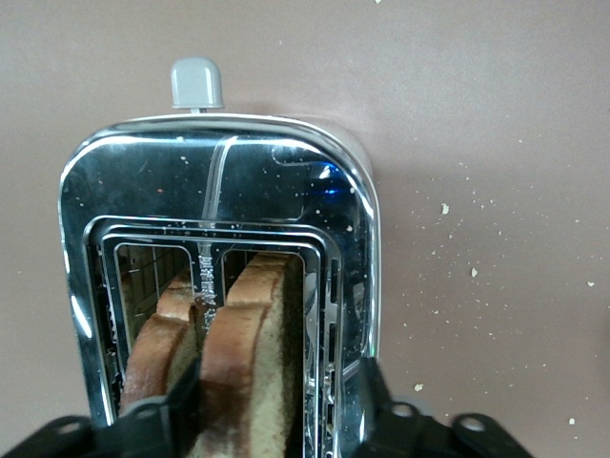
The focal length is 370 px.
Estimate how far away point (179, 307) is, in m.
0.169
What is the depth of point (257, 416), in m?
0.143
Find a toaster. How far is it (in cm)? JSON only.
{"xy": [200, 190], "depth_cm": 15.2}
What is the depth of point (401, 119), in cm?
30.7
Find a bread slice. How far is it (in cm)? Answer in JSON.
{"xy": [251, 377], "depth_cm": 13.4}
